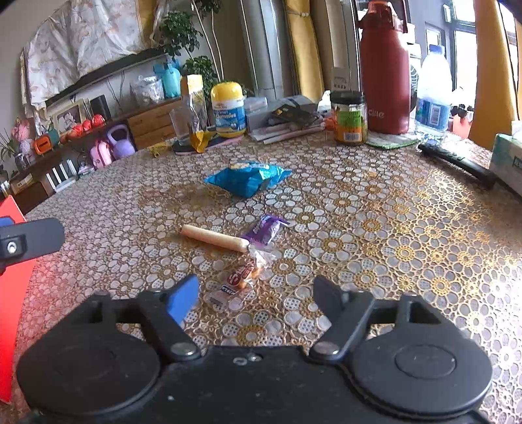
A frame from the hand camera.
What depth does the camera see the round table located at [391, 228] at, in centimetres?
21.0 centimetres
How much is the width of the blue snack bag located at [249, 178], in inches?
1.4 inches
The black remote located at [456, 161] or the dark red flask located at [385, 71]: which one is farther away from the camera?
the dark red flask
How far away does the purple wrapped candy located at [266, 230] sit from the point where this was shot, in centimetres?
22.1 centimetres
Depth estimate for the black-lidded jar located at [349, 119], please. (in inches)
13.2 inches
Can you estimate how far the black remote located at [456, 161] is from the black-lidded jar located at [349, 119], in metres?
0.184 metres
